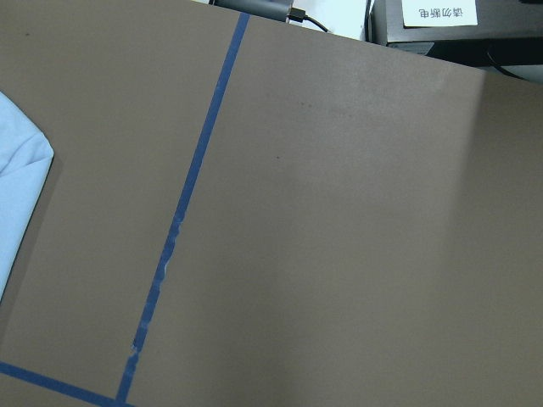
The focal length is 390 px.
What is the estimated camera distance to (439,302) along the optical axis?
1.193 ft

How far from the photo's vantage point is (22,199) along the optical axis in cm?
38.7

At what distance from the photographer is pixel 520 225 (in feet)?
1.212

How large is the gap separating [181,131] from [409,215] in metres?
0.237

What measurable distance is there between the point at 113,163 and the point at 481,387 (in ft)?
1.333

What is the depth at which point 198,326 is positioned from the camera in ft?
1.208

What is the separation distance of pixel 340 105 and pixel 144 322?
0.283m

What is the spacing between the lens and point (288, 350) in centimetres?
36.3

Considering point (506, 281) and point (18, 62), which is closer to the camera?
point (506, 281)

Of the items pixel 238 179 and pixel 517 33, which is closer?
pixel 238 179

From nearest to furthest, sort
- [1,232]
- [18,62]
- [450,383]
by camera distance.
1. [450,383]
2. [1,232]
3. [18,62]

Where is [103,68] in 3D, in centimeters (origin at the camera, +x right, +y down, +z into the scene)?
(-17.5, -13.9, 40.5)

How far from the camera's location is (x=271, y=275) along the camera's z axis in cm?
37.2

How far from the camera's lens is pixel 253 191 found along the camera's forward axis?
382 mm

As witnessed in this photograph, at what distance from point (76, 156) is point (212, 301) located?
20.0 centimetres

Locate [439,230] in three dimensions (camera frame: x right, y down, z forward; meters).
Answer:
(0.158, 0.027, 0.372)

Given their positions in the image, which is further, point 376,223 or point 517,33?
point 517,33

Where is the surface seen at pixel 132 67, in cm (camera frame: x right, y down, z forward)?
(-14.4, -13.9, 40.4)

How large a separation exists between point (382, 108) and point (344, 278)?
17.1 centimetres

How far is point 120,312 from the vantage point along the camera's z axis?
373mm

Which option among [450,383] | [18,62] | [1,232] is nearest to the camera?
[450,383]

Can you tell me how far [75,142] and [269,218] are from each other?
0.692 ft

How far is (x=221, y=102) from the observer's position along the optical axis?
1.296 ft
